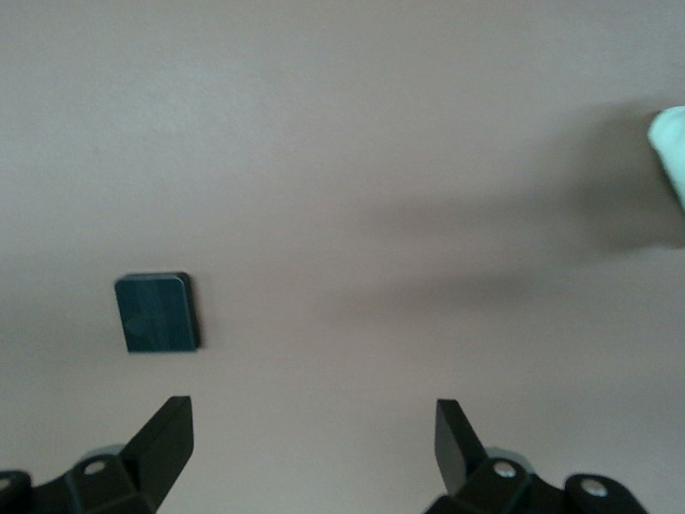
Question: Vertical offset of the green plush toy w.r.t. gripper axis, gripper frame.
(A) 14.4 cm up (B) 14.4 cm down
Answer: A

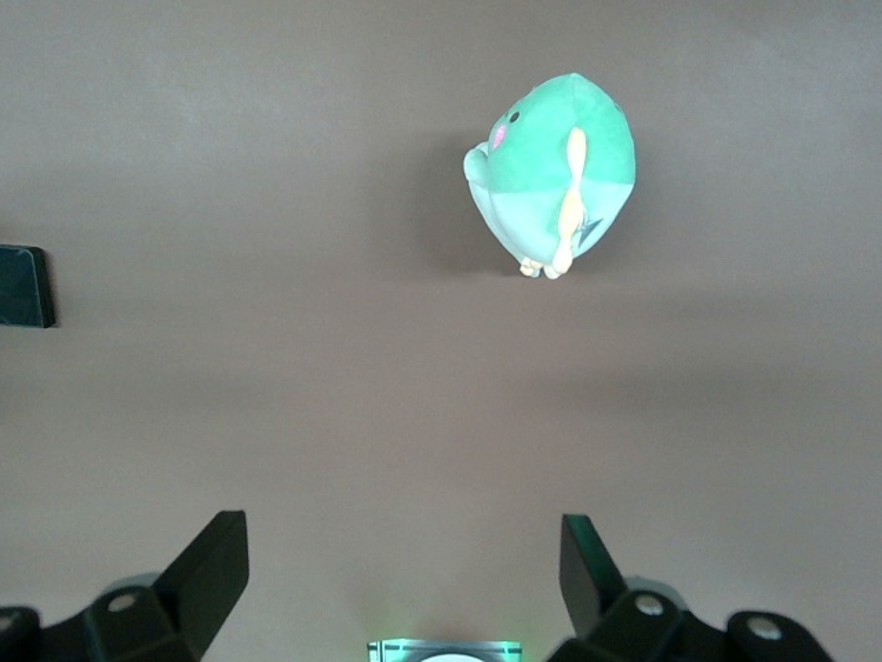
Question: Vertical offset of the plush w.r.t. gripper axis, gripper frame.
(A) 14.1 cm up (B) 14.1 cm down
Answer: A

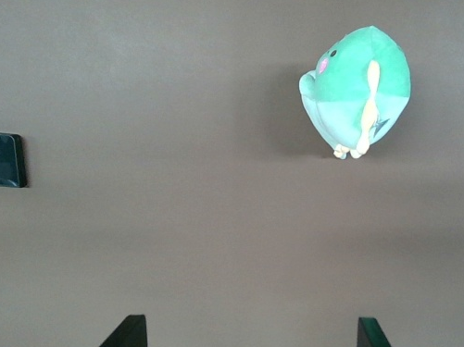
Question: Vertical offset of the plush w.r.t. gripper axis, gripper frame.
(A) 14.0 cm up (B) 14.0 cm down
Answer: A

